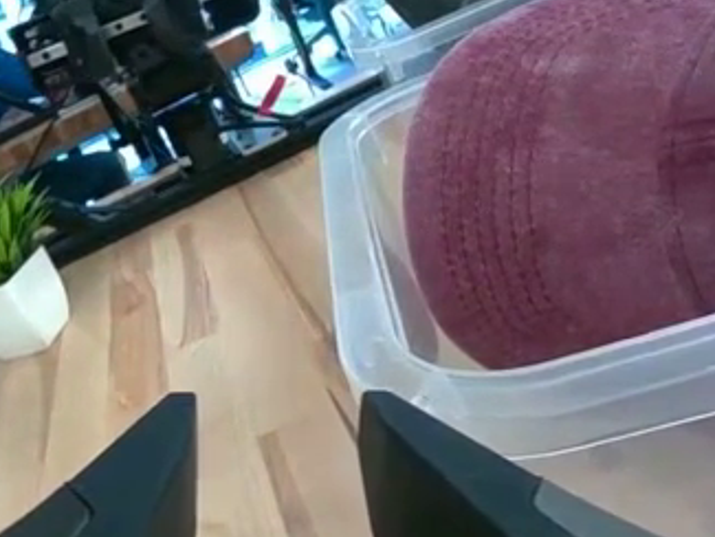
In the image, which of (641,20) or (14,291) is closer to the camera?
(641,20)

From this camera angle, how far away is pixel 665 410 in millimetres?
149

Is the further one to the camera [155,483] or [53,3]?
[53,3]

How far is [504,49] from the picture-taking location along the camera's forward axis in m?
0.25

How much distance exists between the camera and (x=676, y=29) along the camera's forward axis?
0.719 feet

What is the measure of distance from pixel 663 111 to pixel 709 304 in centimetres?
5.3

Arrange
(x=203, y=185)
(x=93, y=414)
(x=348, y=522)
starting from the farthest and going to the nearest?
(x=203, y=185) > (x=93, y=414) > (x=348, y=522)

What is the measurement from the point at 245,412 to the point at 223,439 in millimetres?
22

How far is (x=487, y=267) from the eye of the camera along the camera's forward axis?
23.5 cm

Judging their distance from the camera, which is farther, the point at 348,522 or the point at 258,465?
the point at 258,465

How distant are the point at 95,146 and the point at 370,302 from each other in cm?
179.0

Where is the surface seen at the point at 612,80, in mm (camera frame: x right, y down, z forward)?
(71, -53, 222)

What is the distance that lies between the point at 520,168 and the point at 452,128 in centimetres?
2.6

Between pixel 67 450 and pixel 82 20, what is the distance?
307mm

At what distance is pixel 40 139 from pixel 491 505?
184.2 centimetres

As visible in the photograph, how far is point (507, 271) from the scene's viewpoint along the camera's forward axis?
0.764ft

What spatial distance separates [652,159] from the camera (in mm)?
211

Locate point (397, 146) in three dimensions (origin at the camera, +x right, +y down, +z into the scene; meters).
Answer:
(0.012, -0.042, 0.258)

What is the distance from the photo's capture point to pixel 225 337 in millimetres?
472

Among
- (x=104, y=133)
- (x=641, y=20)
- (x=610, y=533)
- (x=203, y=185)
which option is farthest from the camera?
(x=104, y=133)

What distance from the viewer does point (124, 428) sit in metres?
0.42

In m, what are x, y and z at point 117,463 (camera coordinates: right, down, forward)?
(-0.027, 0.022, 0.075)

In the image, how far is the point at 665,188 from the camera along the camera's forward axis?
0.21 metres
